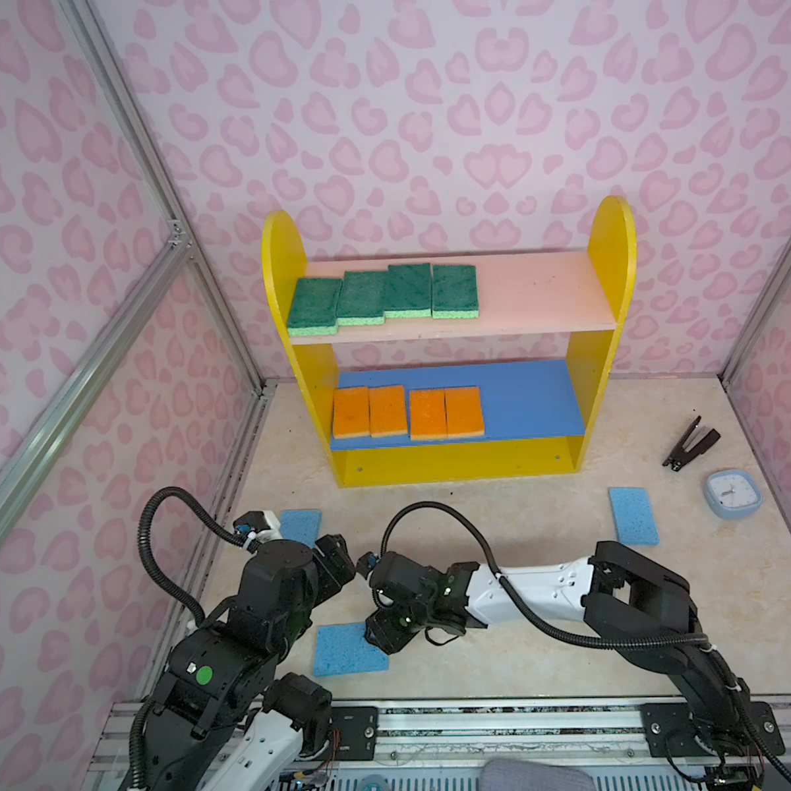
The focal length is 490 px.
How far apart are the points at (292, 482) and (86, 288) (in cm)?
49.7
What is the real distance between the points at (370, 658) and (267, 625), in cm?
37.2
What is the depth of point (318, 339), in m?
0.723
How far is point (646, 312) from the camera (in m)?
1.125
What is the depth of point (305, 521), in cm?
97.3
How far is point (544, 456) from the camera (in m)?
1.057
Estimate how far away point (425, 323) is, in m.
0.747
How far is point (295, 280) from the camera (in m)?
0.774
